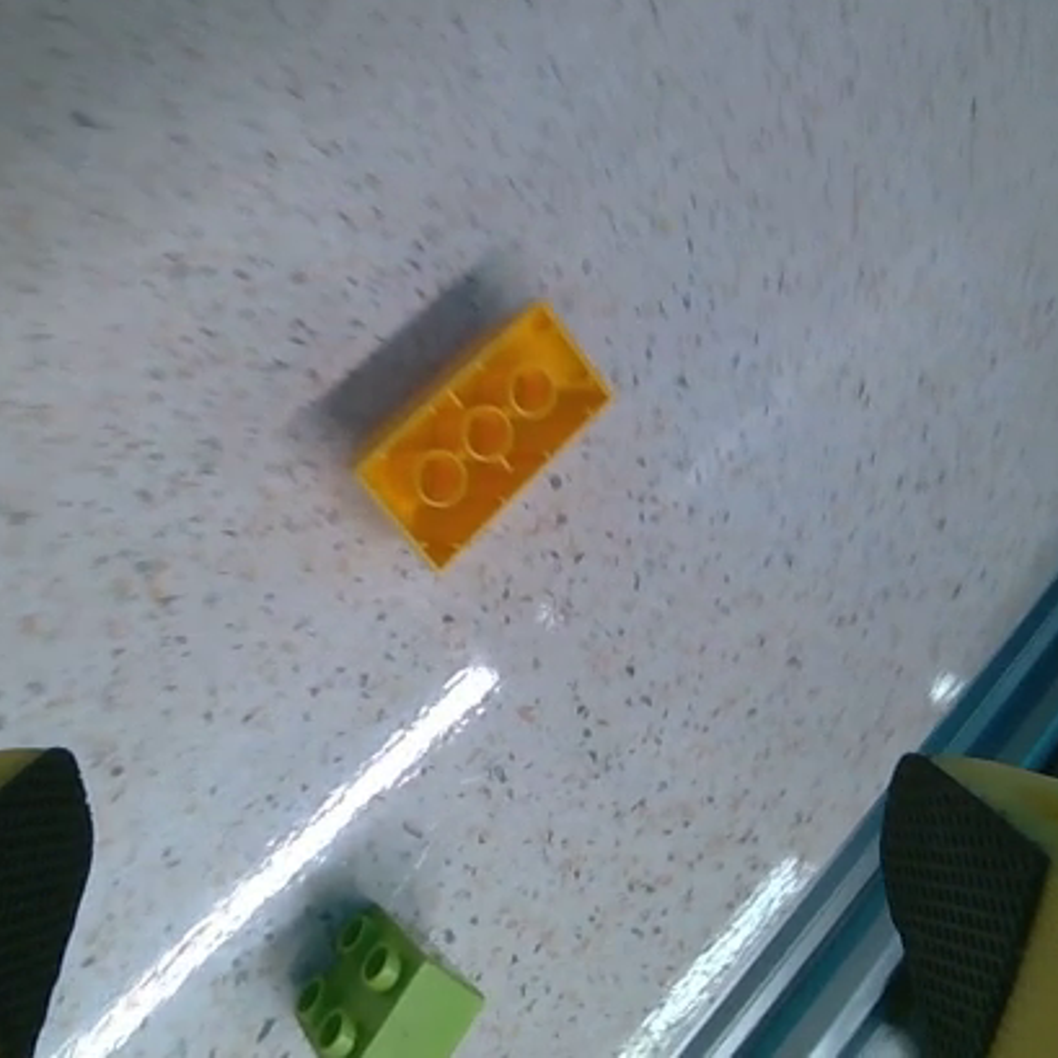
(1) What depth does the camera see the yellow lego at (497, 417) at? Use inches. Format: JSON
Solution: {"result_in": 9.4}
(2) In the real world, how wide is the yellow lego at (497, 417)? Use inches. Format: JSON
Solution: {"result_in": 1.3}
